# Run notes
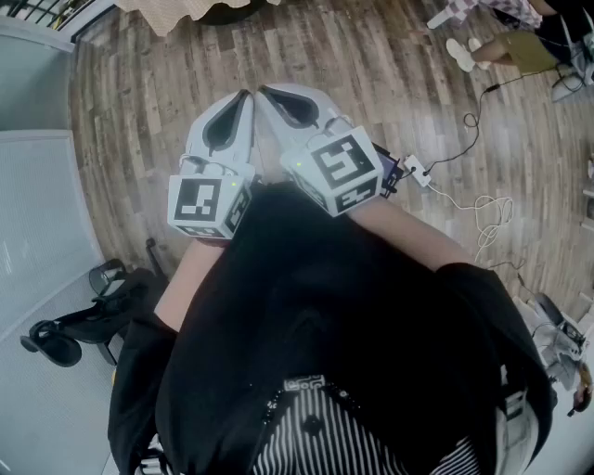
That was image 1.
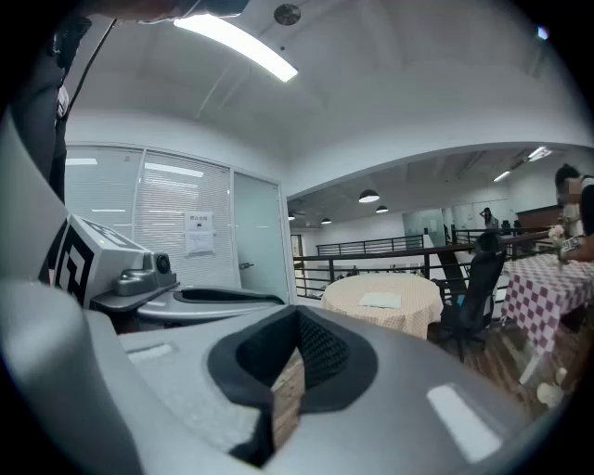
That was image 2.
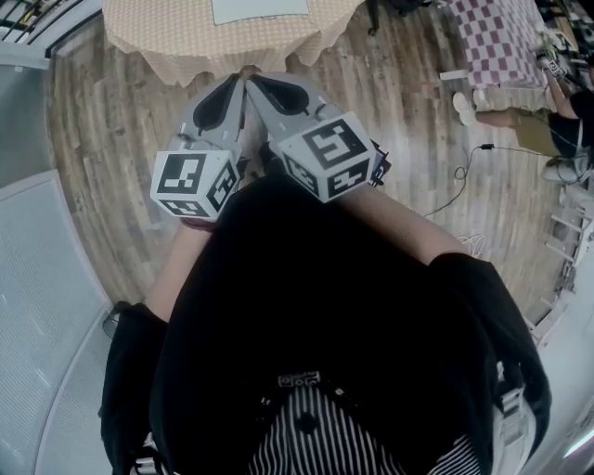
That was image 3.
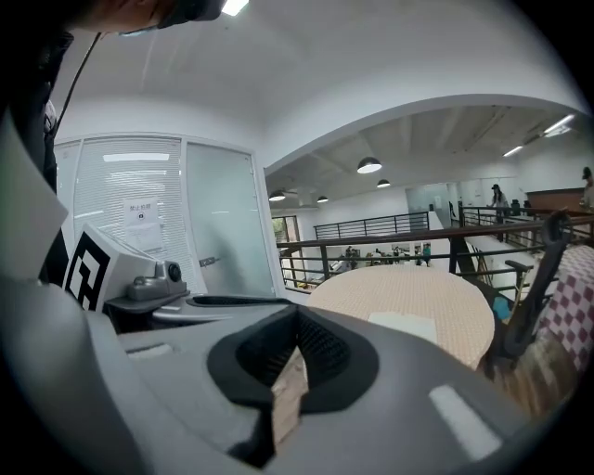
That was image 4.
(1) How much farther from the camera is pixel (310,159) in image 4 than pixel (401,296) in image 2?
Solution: 4.07 metres.
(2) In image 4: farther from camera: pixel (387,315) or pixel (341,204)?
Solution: Pixel (341,204).
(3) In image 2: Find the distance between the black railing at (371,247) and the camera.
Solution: 7.39 metres.
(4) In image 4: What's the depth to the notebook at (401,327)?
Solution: 0.43 metres.
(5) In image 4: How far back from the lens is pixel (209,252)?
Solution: 1.37 metres.
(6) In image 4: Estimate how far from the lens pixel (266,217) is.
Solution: 1.98 metres.
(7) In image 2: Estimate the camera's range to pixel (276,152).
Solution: 2.57 metres.
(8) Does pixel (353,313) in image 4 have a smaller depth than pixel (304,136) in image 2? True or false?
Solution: True.
